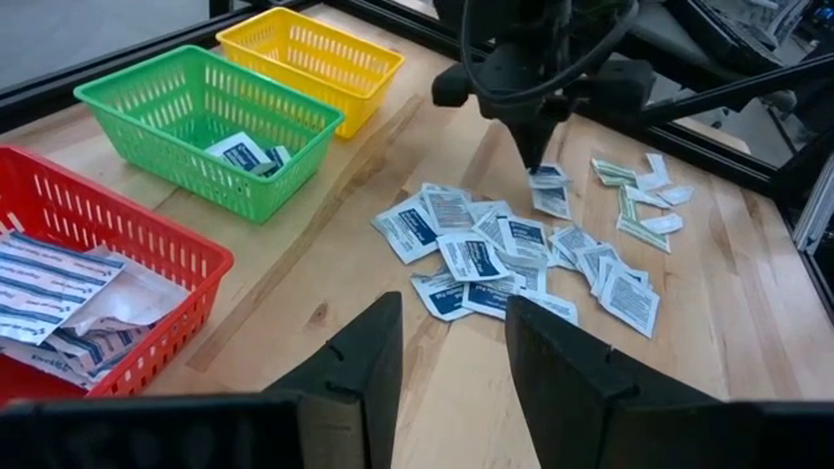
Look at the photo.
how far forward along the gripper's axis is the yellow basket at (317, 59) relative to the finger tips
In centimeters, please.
41.6 centimeters
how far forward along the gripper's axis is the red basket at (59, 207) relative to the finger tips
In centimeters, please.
14.0 centimeters
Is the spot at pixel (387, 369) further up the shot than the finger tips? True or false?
False
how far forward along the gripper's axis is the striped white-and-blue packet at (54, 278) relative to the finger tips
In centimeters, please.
10.1 centimeters
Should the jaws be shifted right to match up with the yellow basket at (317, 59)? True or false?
False
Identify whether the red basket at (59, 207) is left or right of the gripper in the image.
Left
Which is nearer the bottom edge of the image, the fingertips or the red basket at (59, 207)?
The fingertips
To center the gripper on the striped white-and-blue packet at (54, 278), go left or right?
Left
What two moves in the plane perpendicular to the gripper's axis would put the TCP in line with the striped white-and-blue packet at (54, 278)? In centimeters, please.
20.3 centimeters left, then 3.9 centimeters down
